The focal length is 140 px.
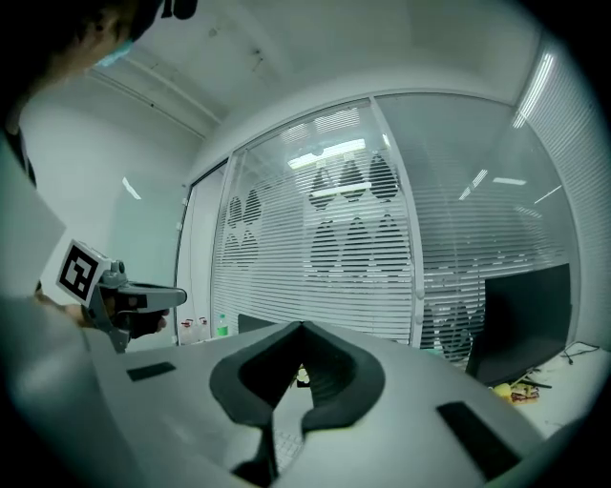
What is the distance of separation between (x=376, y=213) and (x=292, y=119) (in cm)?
93.1

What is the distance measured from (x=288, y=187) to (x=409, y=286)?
0.798 meters

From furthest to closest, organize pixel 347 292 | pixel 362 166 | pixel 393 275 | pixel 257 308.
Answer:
pixel 257 308 > pixel 362 166 > pixel 347 292 > pixel 393 275

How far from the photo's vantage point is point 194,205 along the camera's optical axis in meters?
1.505

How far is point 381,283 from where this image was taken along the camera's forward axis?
0.535m

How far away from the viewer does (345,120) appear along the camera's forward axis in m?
0.725

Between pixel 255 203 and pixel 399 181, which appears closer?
pixel 399 181

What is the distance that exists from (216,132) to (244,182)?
142.7 cm

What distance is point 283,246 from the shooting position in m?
0.775

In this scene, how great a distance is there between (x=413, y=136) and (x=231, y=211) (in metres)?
1.260

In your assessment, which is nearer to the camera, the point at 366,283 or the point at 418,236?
the point at 418,236

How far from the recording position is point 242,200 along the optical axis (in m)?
0.986

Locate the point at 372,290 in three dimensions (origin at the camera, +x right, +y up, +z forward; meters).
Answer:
(0.276, -0.179, 0.545)

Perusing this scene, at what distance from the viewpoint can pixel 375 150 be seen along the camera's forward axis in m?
0.631

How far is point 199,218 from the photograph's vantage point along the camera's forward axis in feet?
4.580

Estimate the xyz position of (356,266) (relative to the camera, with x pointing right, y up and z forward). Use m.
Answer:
(0.221, -0.086, 0.599)

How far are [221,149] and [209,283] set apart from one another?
4.616 ft

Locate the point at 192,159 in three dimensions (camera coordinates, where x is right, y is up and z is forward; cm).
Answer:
(-161.0, 124.3, 155.4)

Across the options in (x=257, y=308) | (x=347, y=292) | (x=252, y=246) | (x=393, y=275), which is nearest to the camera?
(x=393, y=275)

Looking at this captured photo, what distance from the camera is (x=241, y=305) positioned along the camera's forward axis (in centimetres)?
81.6

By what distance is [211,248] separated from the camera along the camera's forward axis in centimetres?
95.5

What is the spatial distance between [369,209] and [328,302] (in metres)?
0.463

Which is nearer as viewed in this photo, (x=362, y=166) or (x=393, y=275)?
(x=393, y=275)
